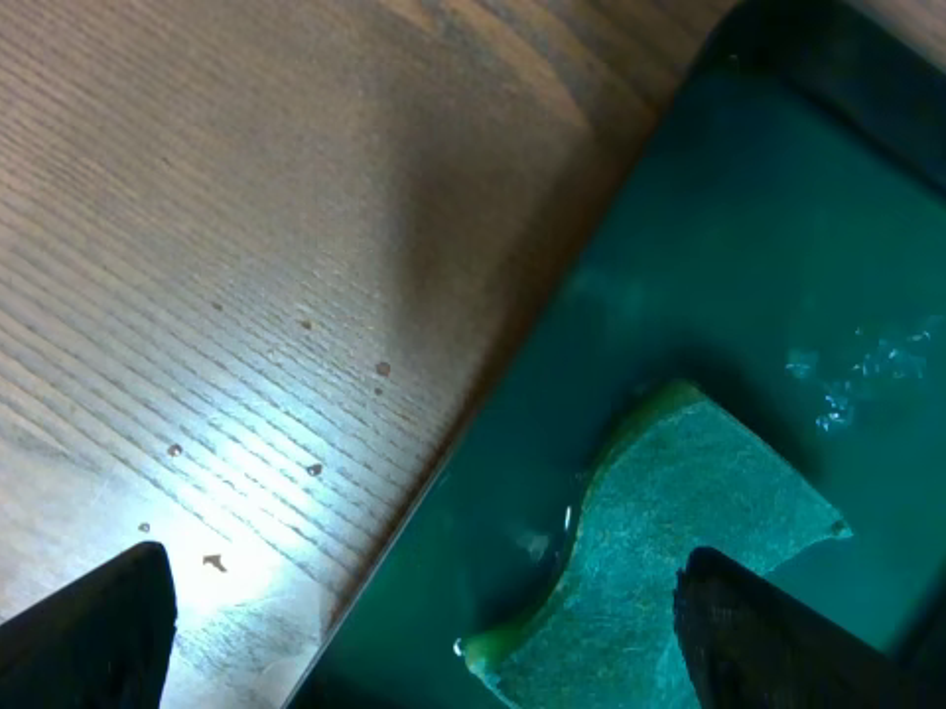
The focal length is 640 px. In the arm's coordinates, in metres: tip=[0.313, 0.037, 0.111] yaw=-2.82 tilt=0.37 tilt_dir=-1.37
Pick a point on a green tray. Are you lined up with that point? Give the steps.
Green tray: pixel (816, 257)
Spot straight below the gripper: (405, 421)
Gap right in the image ≈ 0.138 m
Gap up in the image ≈ 0.058 m
Image right, in the arm's axes = (cos(yaw), sin(yaw)) = (cos(-2.82), sin(-2.82)) = (-0.949, -0.316)
Image up, in the arm's axes = (-sin(yaw), cos(yaw)) = (0.316, -0.949)
Move = gap right × image right + gap up × image up = 0.138 × (-0.949, -0.316) + 0.058 × (0.316, -0.949) = (-0.113, -0.099) m
Target = tip + move = (0.313, 0.037) + (-0.113, -0.099) = (0.200, -0.062) m
Length of the move = √((-0.113)² + (-0.099)²) = 0.150 m
Lined up (within 0.02 m)? 0.150 ≥ 0.02, so no
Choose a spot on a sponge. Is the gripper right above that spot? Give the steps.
Sponge: pixel (688, 522)
Spot straight below the gripper: (405, 421)
Gap right in the image ≈ 0.088 m
Gap up in the image ≈ -0.025 m
Image right, in the arm's axes = (cos(yaw), sin(yaw)) = (cos(-2.82), sin(-2.82)) = (-0.949, -0.316)
Image up, in the arm's axes = (-sin(yaw), cos(yaw)) = (0.316, -0.949)
Move = gap right × image right + gap up × image up = 0.088 × (-0.949, -0.316) + (-0.025) × (0.316, -0.949) = (-0.091, -0.004) m
Target = tip + move = (0.313, 0.037) + (-0.091, -0.004) = (0.222, 0.033) m
Length of the move = √((-0.091)² + (-0.004)²) = 0.091 m
Lined up (within 0.02 m)? 0.091 ≥ 0.02, so no
